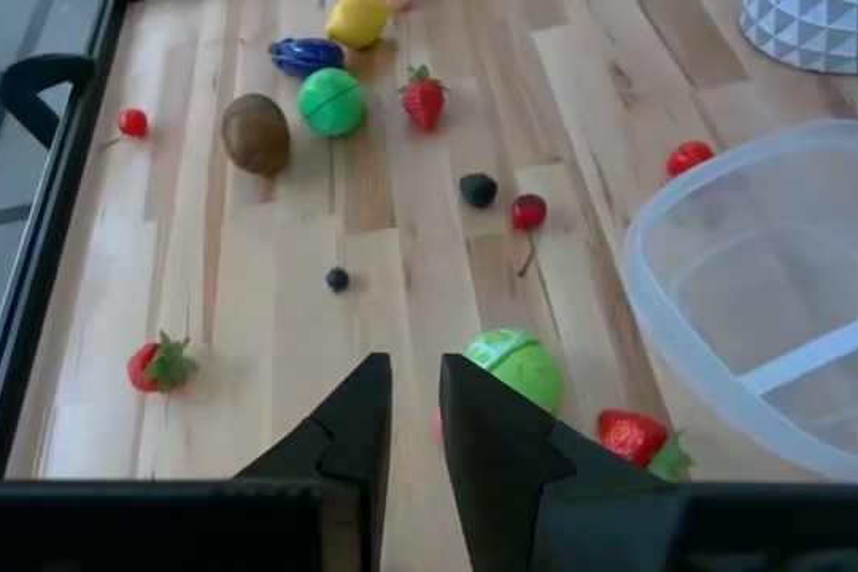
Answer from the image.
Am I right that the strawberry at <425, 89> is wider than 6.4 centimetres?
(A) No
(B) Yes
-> A
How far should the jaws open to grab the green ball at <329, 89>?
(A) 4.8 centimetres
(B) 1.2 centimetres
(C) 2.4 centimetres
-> A
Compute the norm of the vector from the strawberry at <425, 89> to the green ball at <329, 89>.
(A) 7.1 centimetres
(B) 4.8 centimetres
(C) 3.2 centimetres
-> A
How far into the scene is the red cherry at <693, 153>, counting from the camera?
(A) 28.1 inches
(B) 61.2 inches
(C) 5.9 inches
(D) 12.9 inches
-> D
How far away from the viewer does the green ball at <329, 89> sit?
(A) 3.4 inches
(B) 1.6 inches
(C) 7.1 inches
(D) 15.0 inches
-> D
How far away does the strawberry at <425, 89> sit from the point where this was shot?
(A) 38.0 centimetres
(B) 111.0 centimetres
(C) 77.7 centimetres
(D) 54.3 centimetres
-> A
